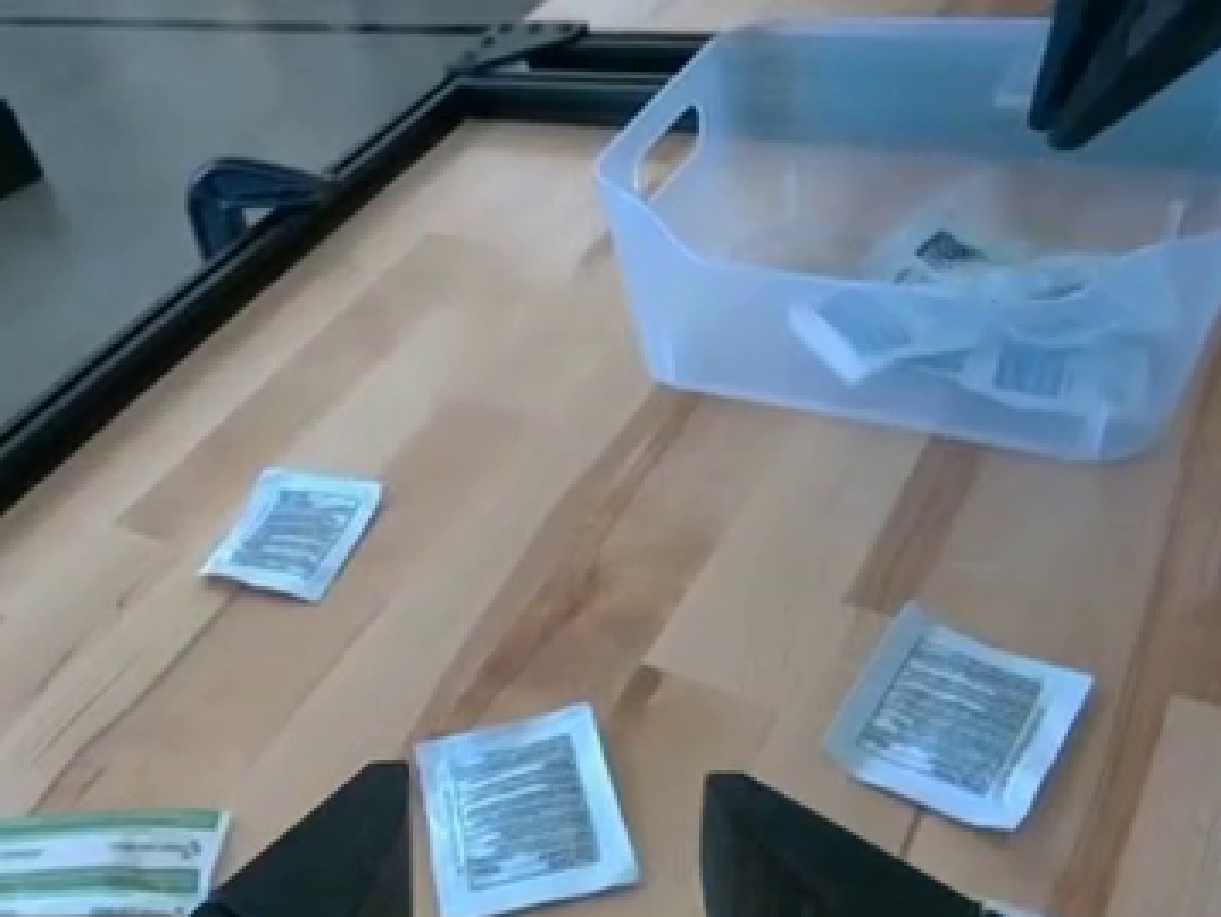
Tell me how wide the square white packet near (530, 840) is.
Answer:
4.9 cm
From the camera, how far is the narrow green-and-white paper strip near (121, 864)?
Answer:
31.2 cm
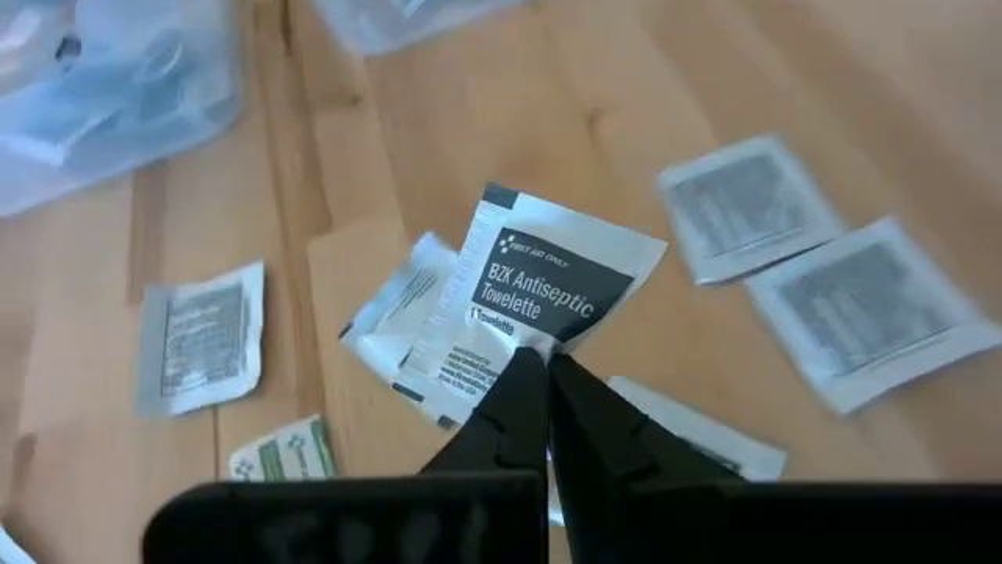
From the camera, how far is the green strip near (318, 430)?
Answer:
18.1 cm
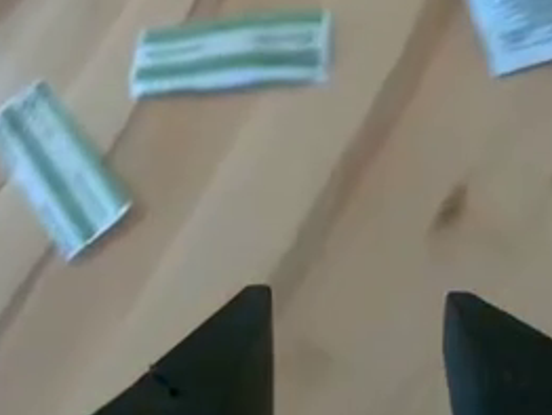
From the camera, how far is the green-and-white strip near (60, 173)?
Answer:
29.6 cm
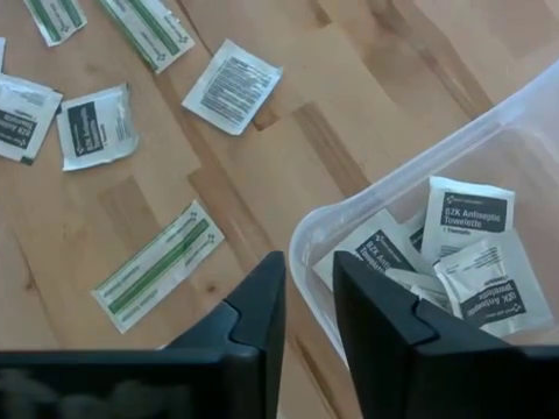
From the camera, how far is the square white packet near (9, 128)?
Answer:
26.3 cm
